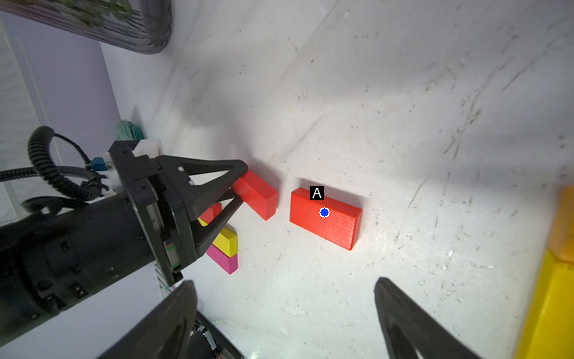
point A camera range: 16.0 centimeters
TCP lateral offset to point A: right 3.2 centimeters
